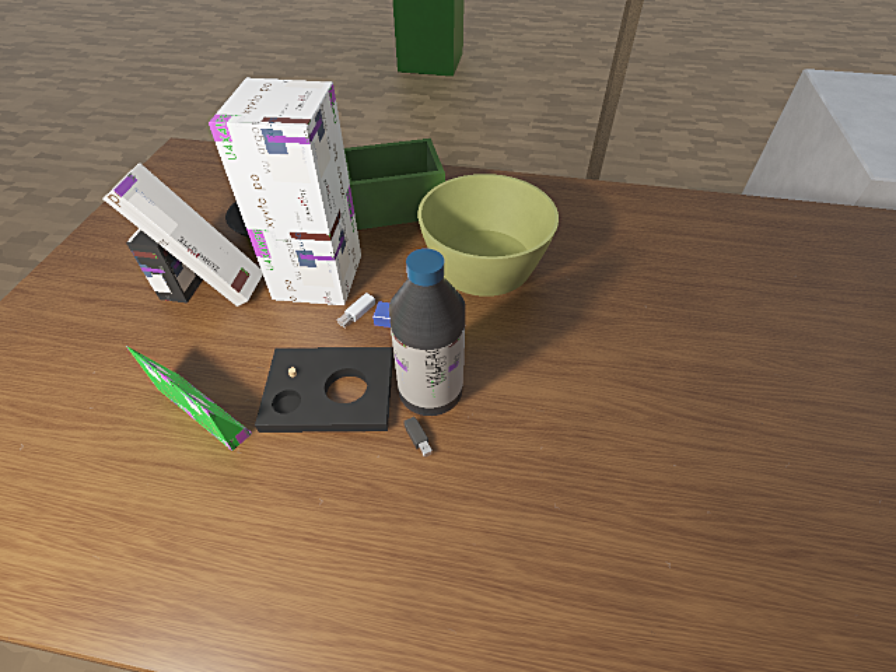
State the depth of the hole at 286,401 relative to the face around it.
Around 1.0 cm
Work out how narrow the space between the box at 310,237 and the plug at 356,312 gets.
Around 1.4 cm
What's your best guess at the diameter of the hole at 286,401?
Around 2.8 cm
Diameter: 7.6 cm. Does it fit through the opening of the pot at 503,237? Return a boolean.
True
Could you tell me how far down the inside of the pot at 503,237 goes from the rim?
Around 7.0 cm
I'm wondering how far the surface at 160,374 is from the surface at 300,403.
Around 12.6 cm
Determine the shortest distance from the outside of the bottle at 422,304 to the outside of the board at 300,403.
Around 0.8 cm
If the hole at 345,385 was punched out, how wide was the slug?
Around 4.3 cm
